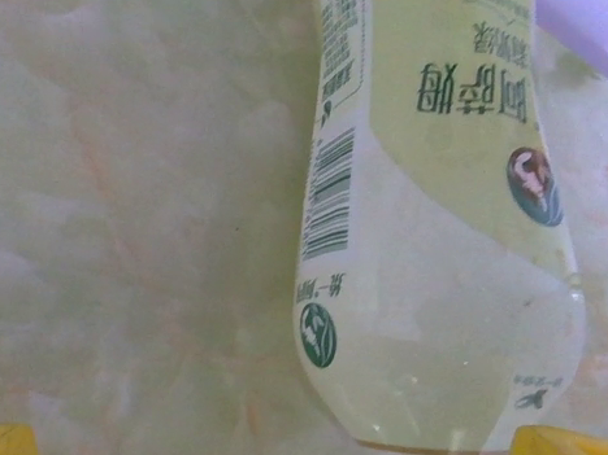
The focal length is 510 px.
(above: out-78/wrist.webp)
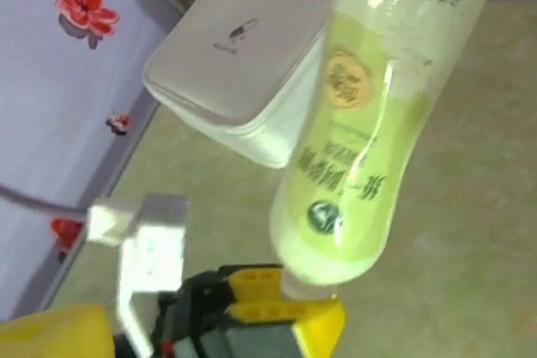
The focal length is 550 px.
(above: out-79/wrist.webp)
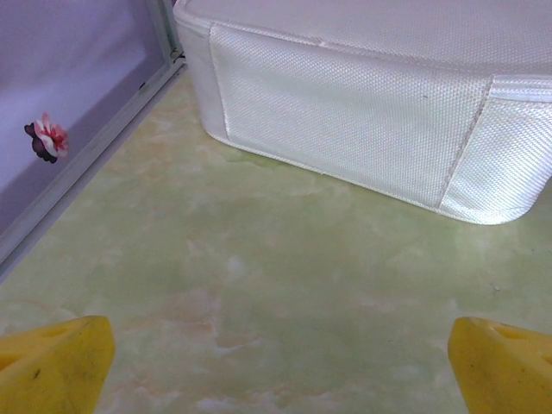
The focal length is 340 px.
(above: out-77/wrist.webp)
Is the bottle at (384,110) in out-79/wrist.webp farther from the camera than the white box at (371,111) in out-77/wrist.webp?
yes

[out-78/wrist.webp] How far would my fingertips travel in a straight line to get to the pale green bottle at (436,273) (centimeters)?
4.1 cm

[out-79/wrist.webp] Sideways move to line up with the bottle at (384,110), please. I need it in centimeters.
right: 1.5 cm

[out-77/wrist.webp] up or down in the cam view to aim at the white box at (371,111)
up

